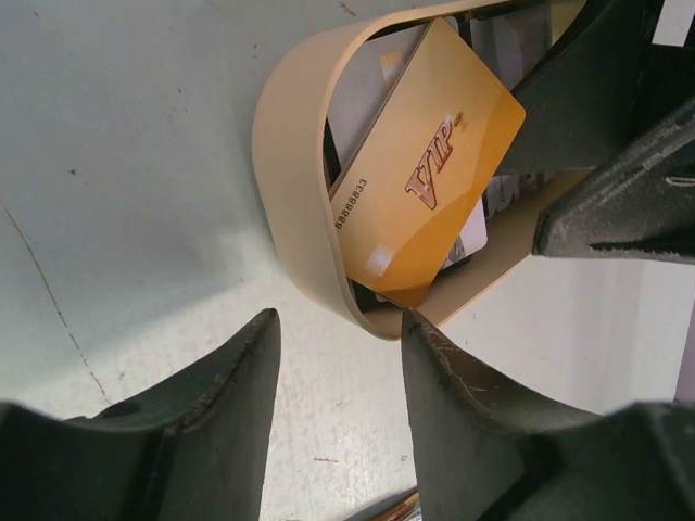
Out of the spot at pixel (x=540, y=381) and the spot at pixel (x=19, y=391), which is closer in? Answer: The spot at pixel (x=19, y=391).
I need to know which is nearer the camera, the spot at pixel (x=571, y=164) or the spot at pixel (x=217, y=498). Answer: The spot at pixel (x=217, y=498).
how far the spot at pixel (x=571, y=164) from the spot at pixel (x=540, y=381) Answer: ~195 mm.
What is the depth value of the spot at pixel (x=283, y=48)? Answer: ~151 mm.
